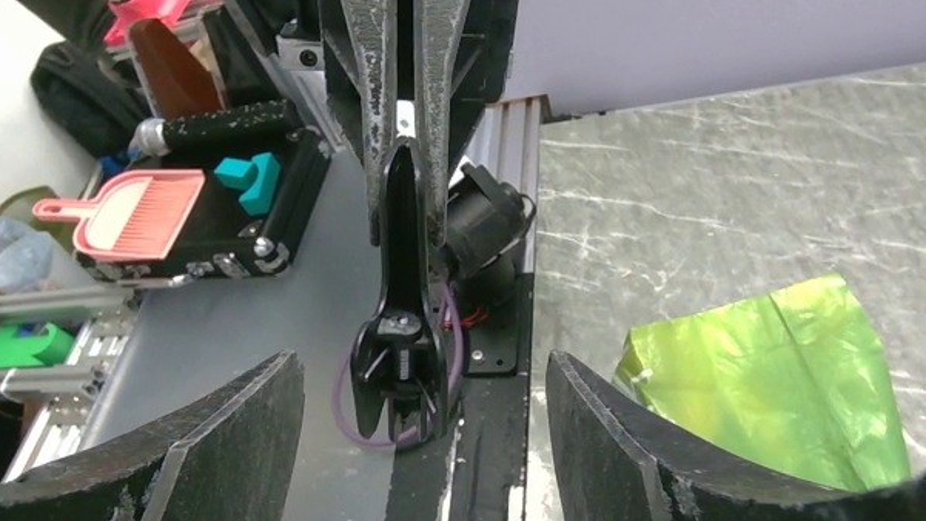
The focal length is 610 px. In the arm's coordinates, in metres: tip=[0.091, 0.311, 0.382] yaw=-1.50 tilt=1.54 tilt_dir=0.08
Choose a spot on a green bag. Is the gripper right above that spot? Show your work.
Green bag: at (777, 378)
Spot straight below the gripper: (426, 371)
Error right in the image: about 0.127 m
Error up in the image: about 0.079 m
Image right, in the arm's axes = (cos(yaw), sin(yaw)) = (cos(-1.50), sin(-1.50)) = (0.071, -0.997)
Image up, in the arm's axes = (-sin(yaw), cos(yaw)) = (0.997, 0.071)
Move = error right * image right + error up * image up = 0.127 * (0.071, -0.997) + 0.079 * (0.997, 0.071) = (0.088, -0.121) m
Goal = tip + move = (0.091, 0.311) + (0.088, -0.121) = (0.179, 0.190) m
Length of the move = sqrt(0.088^2 + (-0.121)^2) = 0.150 m
Lined up (within 0.02 m)? 0.150 >= 0.02, so no
